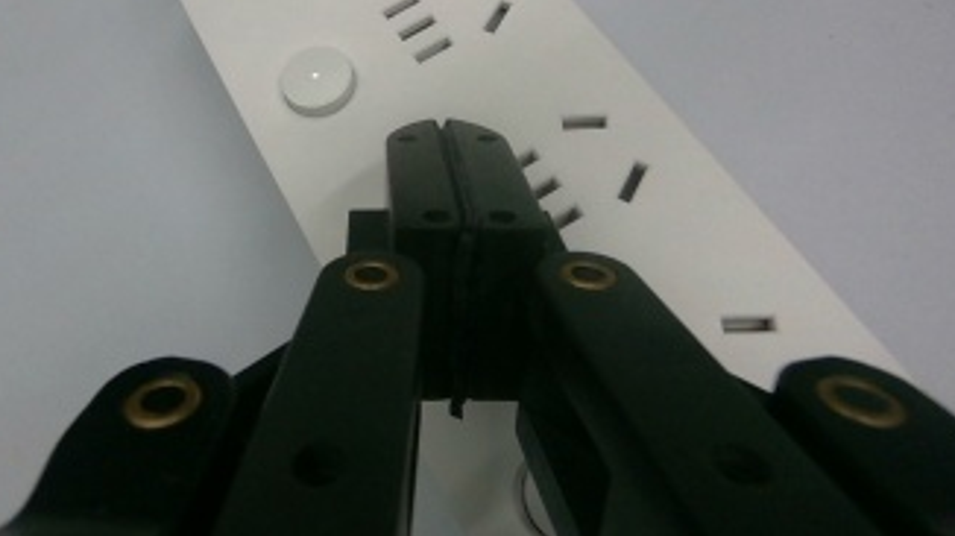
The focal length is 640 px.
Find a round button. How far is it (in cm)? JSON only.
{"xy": [320, 77], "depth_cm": 12.4}
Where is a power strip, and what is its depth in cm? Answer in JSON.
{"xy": [385, 19], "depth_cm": 12.9}
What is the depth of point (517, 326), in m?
0.08
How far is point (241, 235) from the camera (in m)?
0.15
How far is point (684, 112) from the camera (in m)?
0.14
